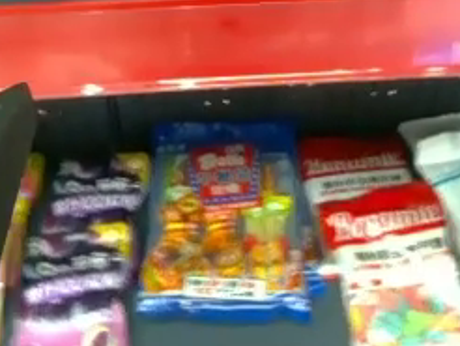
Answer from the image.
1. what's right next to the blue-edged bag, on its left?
dark purple and black packages
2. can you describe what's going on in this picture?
it's a blurry view of several colorful packages, which look like candy or snack bags, laid out on a dark surface. a bright red strip runs across the top of the picture. some packages are cut off at the left and right edges.
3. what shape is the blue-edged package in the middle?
roughly rectangular
